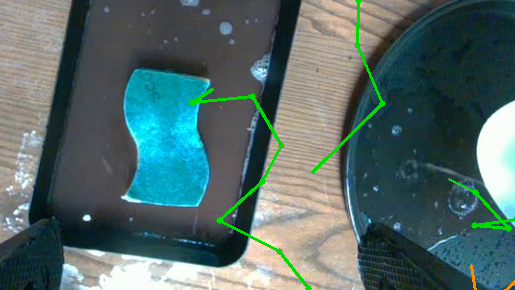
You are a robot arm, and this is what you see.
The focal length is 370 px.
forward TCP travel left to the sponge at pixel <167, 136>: 22.6 cm
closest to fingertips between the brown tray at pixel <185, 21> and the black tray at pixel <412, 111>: the brown tray
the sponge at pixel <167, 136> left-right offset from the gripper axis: 4.0 cm to the left
